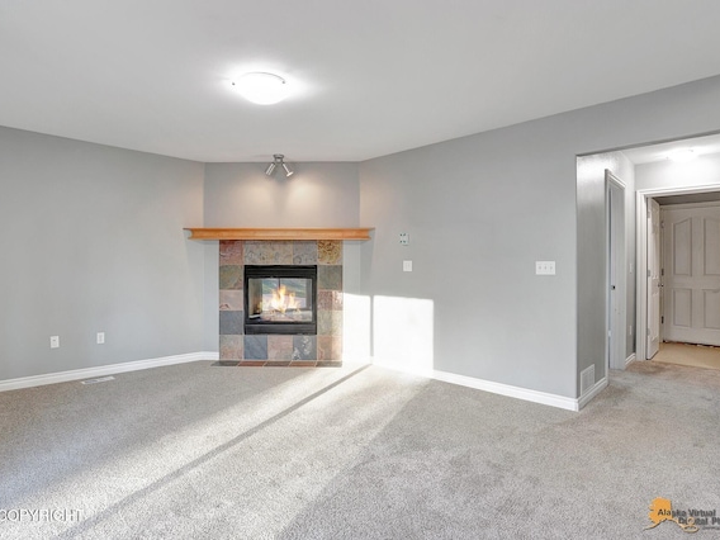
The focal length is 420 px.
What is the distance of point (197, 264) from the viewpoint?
15.9ft

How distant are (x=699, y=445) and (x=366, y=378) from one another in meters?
2.55

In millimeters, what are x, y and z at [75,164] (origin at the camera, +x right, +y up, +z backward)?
(-2776, 1032, -4034)

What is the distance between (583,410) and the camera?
10.9 feet

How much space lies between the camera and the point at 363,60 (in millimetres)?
2458

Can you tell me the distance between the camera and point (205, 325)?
4907 mm

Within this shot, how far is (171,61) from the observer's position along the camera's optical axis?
2449 mm

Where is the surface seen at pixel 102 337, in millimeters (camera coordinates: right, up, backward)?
(-2639, -693, -4237)

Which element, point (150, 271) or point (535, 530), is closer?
point (535, 530)

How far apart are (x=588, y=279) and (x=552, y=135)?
124 centimetres

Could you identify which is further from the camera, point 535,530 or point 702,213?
point 702,213

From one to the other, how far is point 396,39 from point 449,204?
205 centimetres

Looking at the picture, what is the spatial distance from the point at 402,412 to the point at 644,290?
3617 mm

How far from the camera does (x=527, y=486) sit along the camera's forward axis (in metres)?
2.20

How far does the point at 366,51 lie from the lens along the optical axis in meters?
2.35

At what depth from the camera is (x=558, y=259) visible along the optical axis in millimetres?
3397

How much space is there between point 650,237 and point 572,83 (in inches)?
132

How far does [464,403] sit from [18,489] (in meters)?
2.93

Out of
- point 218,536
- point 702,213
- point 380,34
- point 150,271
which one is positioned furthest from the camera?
point 702,213

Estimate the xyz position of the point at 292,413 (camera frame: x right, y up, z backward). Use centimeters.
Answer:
(-52, -110, -319)

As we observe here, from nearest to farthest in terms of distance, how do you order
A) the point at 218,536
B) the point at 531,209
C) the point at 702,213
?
1. the point at 218,536
2. the point at 531,209
3. the point at 702,213

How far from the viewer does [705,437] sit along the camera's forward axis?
283 centimetres

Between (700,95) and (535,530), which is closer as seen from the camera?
(535,530)
